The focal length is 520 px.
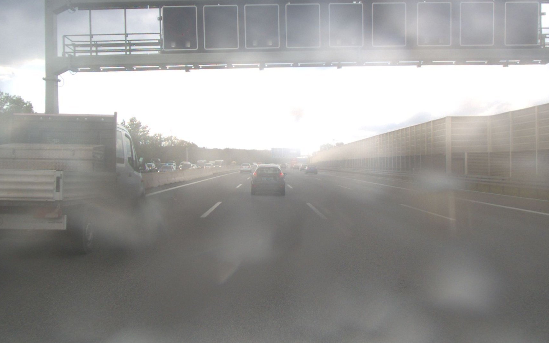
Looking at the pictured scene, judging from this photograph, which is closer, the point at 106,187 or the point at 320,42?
the point at 106,187

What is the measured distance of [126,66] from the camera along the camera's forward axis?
22.0m

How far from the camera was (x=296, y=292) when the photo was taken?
619 centimetres

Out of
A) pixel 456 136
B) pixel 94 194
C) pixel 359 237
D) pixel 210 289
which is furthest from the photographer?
pixel 456 136

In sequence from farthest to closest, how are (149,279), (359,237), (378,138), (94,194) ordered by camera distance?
(378,138) > (359,237) > (94,194) > (149,279)

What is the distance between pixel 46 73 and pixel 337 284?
62.7ft

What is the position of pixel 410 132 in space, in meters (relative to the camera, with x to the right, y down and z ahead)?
(14.97, -4.08, 56.88)

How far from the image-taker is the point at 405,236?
435 inches

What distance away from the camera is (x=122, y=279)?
265 inches

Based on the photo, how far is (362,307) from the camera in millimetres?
5582

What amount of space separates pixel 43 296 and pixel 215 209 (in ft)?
36.6

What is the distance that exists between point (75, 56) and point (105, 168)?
16.0m

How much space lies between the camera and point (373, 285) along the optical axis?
6571 mm

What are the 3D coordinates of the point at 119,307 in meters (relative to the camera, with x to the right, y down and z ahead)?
(-1.63, 1.37, 5.48)

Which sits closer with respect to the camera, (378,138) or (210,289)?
(210,289)

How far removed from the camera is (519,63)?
23.8 meters

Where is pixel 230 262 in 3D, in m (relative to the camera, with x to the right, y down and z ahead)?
(-0.67, 1.33, 7.92)

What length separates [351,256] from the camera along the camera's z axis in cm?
868

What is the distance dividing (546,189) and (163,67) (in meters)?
23.6

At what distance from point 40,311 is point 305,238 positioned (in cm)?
612

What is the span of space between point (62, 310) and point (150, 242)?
4298 mm

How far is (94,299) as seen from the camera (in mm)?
5751

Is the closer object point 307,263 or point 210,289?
point 210,289
